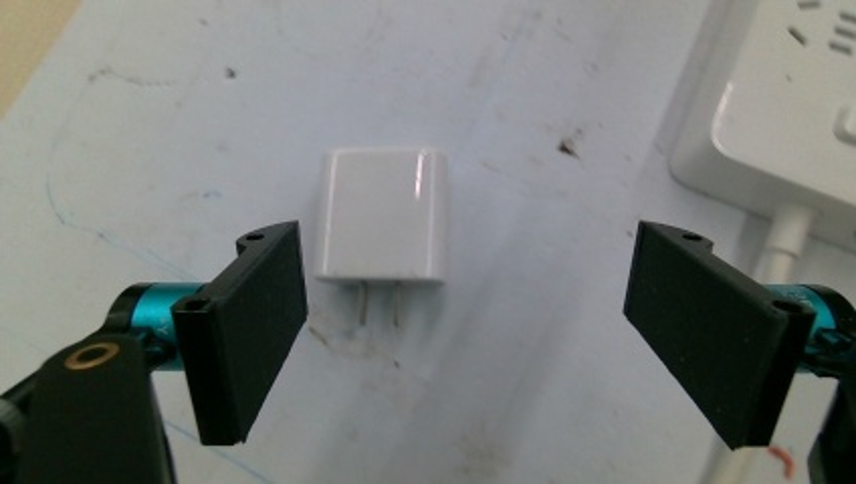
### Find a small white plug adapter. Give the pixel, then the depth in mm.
column 380, row 214, 158 mm

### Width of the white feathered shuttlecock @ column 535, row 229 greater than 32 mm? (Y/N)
The camera can't see the white feathered shuttlecock from here.

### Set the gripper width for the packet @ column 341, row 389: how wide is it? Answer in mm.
This image doesn't seem to have a packet in it.

